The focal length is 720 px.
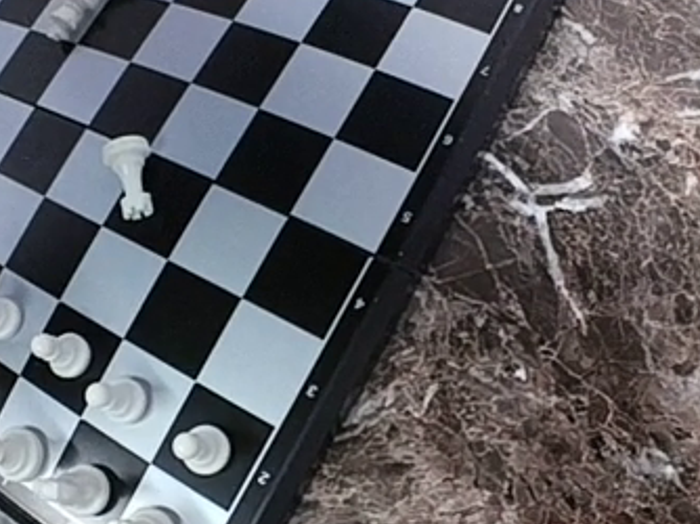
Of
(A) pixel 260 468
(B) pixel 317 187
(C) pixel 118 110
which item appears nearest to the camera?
(A) pixel 260 468

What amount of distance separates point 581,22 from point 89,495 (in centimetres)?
25.4

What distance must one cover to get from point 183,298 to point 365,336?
6.4cm

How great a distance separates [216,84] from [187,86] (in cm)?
1.2

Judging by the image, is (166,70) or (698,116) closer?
(698,116)

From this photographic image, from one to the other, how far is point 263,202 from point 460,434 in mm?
103

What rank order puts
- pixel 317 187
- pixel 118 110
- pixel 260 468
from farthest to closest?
pixel 118 110, pixel 317 187, pixel 260 468

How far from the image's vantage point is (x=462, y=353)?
0.238 metres

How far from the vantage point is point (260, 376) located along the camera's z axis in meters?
0.228

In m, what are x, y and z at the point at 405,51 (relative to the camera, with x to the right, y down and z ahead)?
(0.021, -0.078, 0.258)

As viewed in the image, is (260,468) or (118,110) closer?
(260,468)

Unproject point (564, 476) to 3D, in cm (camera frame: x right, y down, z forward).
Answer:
(7.1, 6.8, 22.0)

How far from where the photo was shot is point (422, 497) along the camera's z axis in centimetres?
22.5

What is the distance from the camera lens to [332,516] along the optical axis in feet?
0.746

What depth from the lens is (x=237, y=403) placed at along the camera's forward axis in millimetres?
227

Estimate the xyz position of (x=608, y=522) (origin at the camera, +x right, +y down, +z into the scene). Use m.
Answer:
(0.086, 0.083, 0.213)

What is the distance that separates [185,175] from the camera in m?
0.255

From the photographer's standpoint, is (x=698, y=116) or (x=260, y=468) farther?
(x=698, y=116)

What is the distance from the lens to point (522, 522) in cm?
21.8

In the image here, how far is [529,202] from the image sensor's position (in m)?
0.251

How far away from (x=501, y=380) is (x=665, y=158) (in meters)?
0.104

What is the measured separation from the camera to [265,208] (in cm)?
24.6

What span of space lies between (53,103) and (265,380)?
0.150 metres
